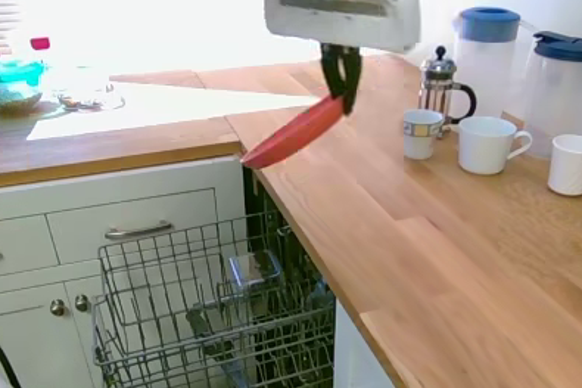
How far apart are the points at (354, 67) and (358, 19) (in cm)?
6.6
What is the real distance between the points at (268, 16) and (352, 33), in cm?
11.7
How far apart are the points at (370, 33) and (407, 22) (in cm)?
4.9
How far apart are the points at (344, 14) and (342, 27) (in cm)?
1.5
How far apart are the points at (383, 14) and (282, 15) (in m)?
0.136
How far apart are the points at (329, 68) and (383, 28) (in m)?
0.100
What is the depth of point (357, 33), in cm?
65.1
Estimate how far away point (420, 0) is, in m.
0.619
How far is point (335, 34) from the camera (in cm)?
66.8
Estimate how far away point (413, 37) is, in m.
0.622
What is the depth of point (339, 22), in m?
0.656
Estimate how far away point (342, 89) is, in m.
0.718
